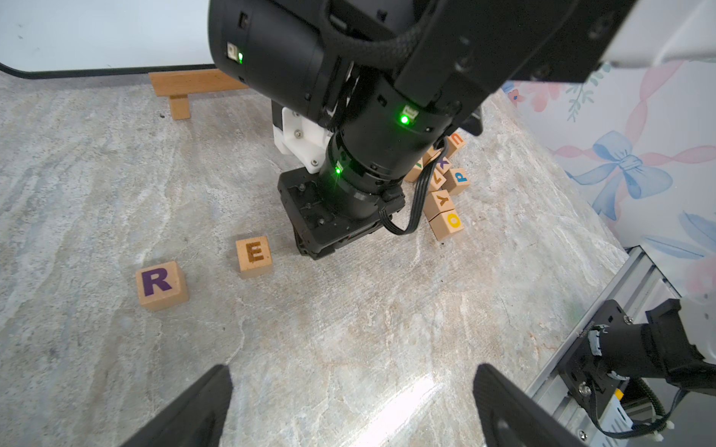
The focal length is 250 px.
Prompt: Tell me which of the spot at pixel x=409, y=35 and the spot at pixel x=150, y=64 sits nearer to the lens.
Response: the spot at pixel x=409, y=35

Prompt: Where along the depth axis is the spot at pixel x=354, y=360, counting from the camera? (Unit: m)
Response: 0.268 meters

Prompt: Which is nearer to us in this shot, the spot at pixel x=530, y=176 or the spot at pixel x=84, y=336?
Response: the spot at pixel x=84, y=336

